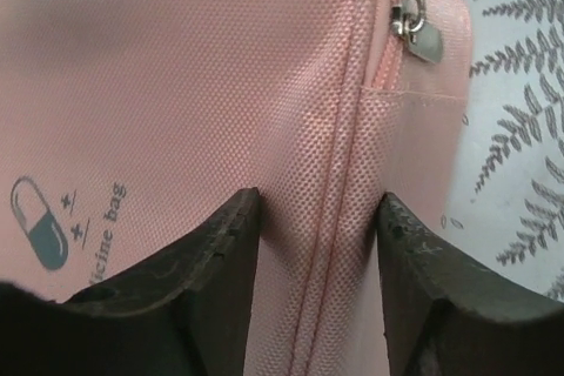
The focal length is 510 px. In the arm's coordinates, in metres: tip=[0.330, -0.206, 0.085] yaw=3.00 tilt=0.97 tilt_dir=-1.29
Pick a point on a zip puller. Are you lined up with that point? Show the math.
Zip puller: at (414, 29)
Going straight down, the gripper lands at: (317, 203)
Error right in the picture ≈ 0.031 m
Error up in the picture ≈ 0.047 m
Picture right, in the arm's axes = (cos(yaw), sin(yaw)) = (cos(3.00), sin(3.00)) = (-0.990, 0.141)
Picture up, in the arm's axes = (-sin(yaw), cos(yaw)) = (-0.141, -0.990)
Move = error right · picture right + error up · picture up = 0.031 · (-0.990, 0.141) + 0.047 · (-0.141, -0.990) = (-0.037, -0.042) m
Goal = tip + move = (0.330, -0.206) + (-0.037, -0.042) = (0.293, -0.248) m
Length of the move = √((-0.037)² + (-0.042)²) = 0.056 m
Lined up (within 0.02 m)? 0.056 ≥ 0.02, so no
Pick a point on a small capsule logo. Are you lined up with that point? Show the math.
Small capsule logo: at (29, 206)
Going straight down, the gripper lands at: (317, 203)
Error right in the picture ≈ -0.117 m
Error up in the picture ≈ -0.008 m
Picture right, in the arm's axes = (cos(yaw), sin(yaw)) = (cos(3.00), sin(3.00)) = (-0.990, 0.141)
Picture up, in the arm's axes = (-sin(yaw), cos(yaw)) = (-0.141, -0.990)
Move = error right · picture right + error up · picture up = -0.117 · (-0.990, 0.141) + (-0.008) · (-0.141, -0.990) = (0.117, -0.009) m
Goal = tip + move = (0.330, -0.206) + (0.117, -0.009) = (0.447, -0.215) m
Length of the move = √(0.117² + (-0.009)²) = 0.117 m
Lined up (within 0.02 m)? 0.117 ≥ 0.02, so no
